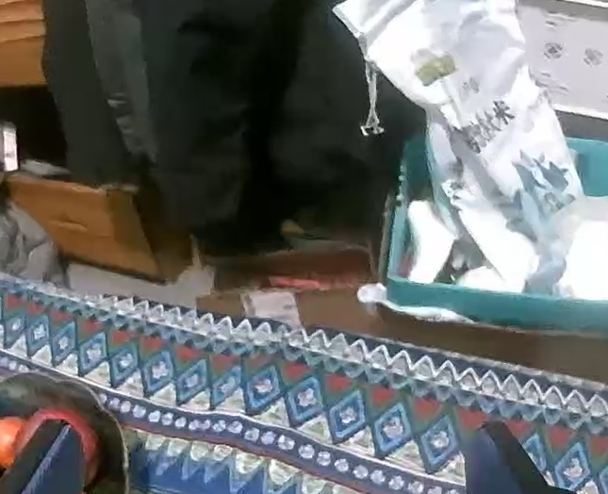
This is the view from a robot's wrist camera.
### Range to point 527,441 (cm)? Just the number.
39.7

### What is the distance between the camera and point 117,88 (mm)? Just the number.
675

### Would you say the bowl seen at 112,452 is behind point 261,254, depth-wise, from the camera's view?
no

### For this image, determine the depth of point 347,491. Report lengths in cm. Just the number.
38.8

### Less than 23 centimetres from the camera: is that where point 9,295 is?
no

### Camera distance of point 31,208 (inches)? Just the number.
41.6

